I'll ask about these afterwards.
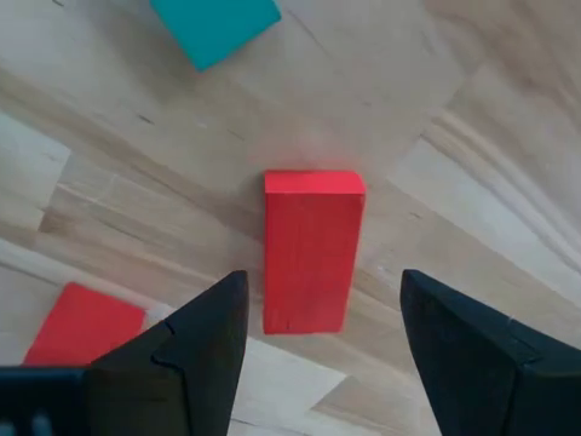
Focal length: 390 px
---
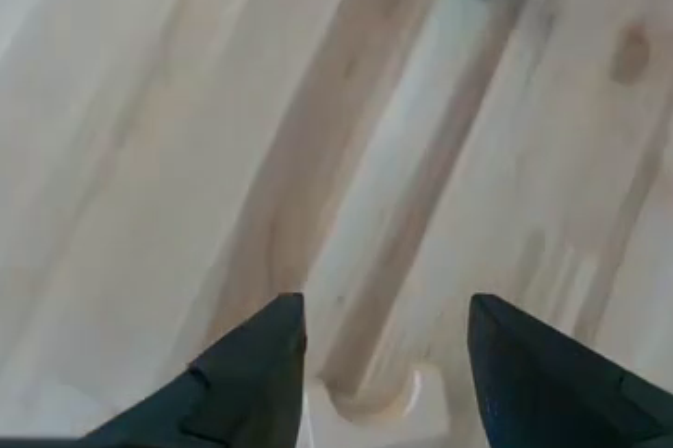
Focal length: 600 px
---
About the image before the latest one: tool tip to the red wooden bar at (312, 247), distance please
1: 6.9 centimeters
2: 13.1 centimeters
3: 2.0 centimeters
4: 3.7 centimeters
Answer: 3: 2.0 centimeters
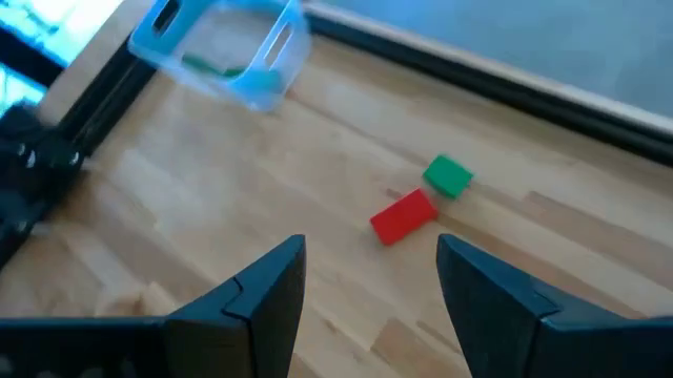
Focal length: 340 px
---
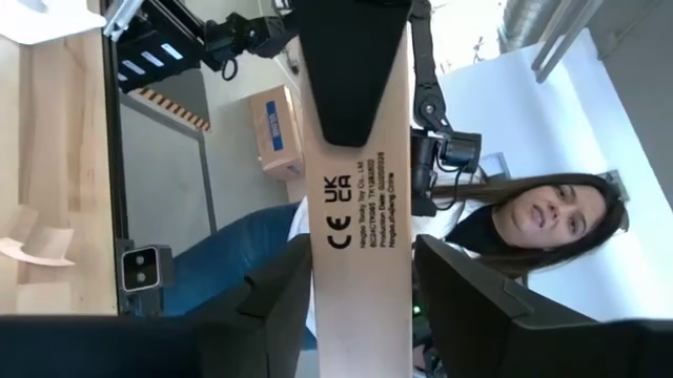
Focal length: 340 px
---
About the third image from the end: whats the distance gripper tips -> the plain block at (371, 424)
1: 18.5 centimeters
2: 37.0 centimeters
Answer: 1: 18.5 centimeters
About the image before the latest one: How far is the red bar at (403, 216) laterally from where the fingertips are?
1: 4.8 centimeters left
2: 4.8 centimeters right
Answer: 2: 4.8 centimeters right
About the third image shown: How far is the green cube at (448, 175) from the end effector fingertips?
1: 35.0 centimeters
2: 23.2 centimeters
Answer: 2: 23.2 centimeters
